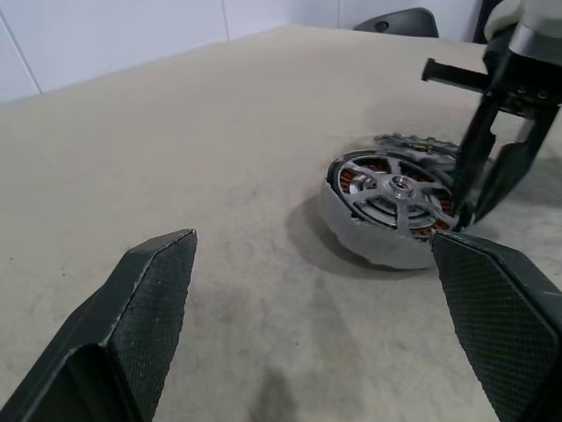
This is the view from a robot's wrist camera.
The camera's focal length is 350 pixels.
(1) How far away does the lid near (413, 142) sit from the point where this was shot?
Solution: Looks like 27.2 cm.
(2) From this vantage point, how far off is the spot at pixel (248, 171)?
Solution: Looks like 32.2 cm.
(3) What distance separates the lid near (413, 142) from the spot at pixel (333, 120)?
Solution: It's about 14.1 cm.
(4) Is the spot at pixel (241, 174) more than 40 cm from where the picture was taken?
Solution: no
